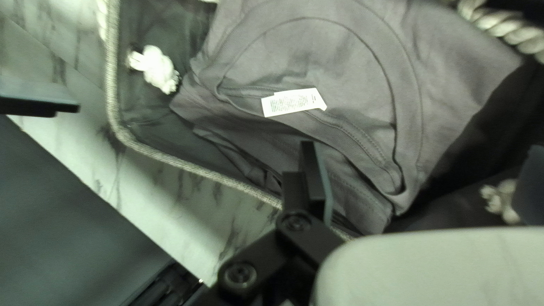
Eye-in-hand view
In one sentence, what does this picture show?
A black robotic gripper reaches over a rope-trimmed container holding a folded grey garment with a white label, on a marble-patterned surface.
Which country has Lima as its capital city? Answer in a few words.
Peru
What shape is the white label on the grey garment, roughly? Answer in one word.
Rectangular
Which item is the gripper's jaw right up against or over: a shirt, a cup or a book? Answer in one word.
Shirt
What's the camera's distance to the spot at (467, 108)? Tell me briefly.
I'd say 25.1cm.
Which one is closer up, the spot at (13, 9) or the sweatshirt seen at (361, 51)? Tell me briefly.
The sweatshirt seen at (361, 51).
